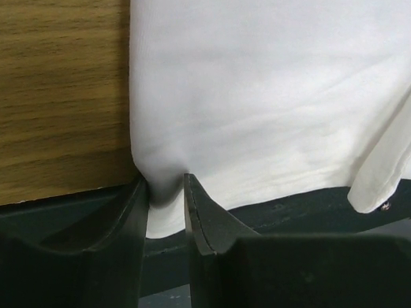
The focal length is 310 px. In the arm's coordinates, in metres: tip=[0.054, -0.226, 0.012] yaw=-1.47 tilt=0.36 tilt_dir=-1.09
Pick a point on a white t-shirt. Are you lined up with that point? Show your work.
White t-shirt: at (263, 84)
Spot straight below the gripper: (164, 181)
Error right in the image ≈ 0.043 m
Error up in the image ≈ 0.046 m
Image right, in the arm's axes = (cos(yaw), sin(yaw)) = (cos(-1.47), sin(-1.47)) = (0.101, -0.995)
Image up, in the arm's axes = (-sin(yaw), cos(yaw)) = (0.995, 0.101)
Move = error right × image right + error up × image up = 0.043 × (0.101, -0.995) + 0.046 × (0.995, 0.101) = (0.050, -0.038) m
Target = tip + move = (0.054, -0.226) + (0.050, -0.038) = (0.104, -0.264) m
Length of the move = √(0.050² + (-0.038)²) = 0.063 m
Lined up (within 0.02 m)? 0.063 ≥ 0.02, so no
